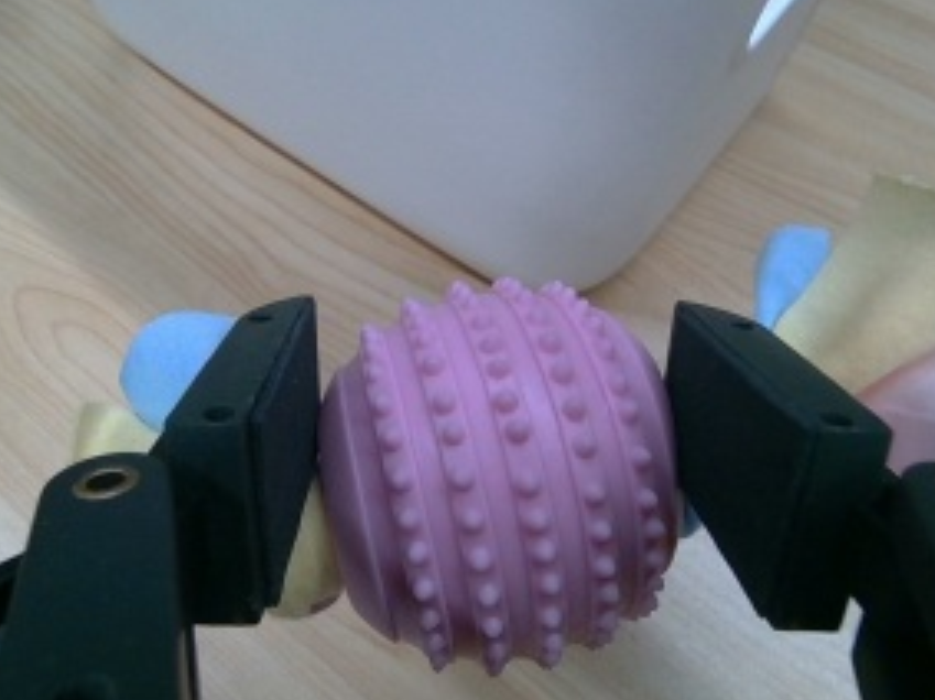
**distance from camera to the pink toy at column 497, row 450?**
87 millimetres

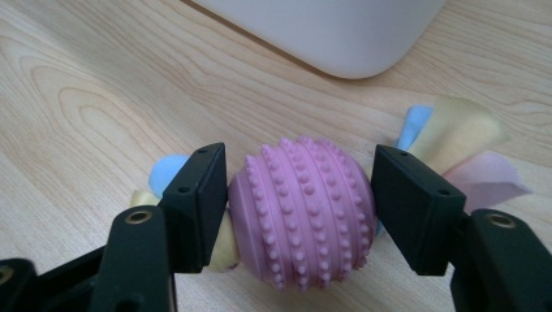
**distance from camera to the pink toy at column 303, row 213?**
84 millimetres

